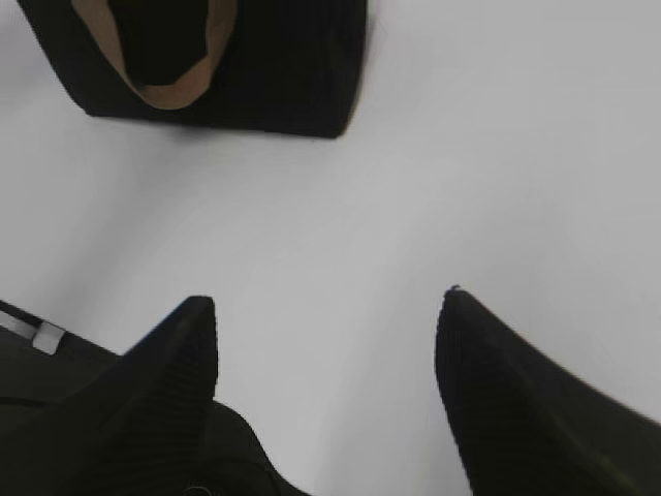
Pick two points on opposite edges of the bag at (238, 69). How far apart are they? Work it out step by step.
Actual span ~ 26.4 cm
Edge pixels: (54, 69), (363, 69)
Span in pixels = 363 - 54 = 309 px
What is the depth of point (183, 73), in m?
0.41
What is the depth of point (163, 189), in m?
0.43
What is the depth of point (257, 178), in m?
0.43
